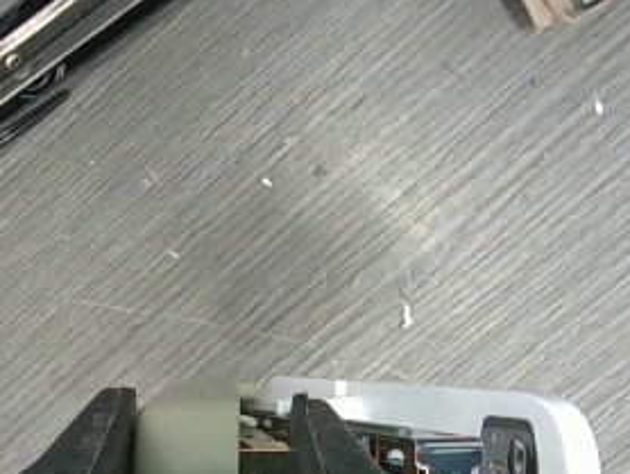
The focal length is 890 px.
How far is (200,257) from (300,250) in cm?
2.9

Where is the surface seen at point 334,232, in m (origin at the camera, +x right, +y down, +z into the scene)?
(0.005, -0.001, 0.263)

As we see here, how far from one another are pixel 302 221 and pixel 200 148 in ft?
0.12

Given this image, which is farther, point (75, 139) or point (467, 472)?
point (75, 139)

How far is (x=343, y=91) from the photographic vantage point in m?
0.26

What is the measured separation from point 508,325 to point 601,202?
4.4 cm

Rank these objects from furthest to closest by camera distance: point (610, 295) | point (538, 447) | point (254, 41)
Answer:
point (610, 295), point (254, 41), point (538, 447)

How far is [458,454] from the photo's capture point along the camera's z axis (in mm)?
153

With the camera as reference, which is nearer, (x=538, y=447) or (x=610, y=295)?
(x=538, y=447)

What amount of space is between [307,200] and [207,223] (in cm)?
3.0

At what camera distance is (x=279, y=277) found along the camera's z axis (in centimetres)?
26.4

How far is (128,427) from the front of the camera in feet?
0.40

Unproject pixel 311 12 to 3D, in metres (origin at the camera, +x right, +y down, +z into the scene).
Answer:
(-0.002, -0.061, 0.251)

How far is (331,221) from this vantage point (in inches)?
10.32

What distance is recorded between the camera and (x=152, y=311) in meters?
0.26

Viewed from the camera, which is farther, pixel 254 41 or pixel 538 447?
pixel 254 41

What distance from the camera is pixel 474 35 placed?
25.5 cm

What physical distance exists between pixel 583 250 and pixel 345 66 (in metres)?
0.09

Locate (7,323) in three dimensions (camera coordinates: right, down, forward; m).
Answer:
(-0.093, 0.026, 0.261)

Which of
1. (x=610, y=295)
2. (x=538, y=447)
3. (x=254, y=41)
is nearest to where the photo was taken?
(x=538, y=447)

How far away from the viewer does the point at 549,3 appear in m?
0.25

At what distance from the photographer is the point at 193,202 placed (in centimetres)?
25.8
